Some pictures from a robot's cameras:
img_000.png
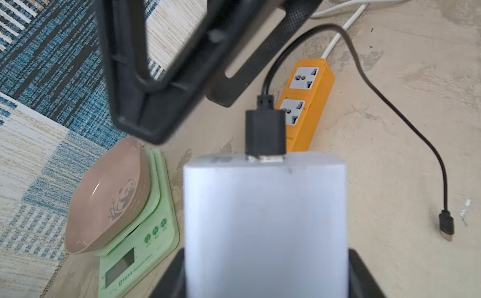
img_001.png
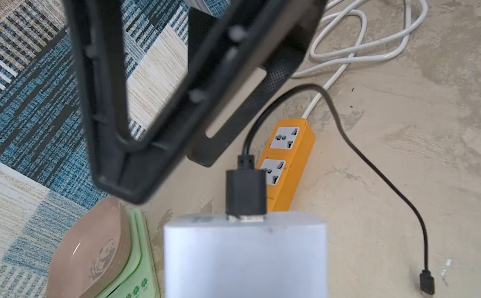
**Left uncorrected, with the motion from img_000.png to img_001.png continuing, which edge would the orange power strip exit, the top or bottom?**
bottom

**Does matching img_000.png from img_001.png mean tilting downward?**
yes

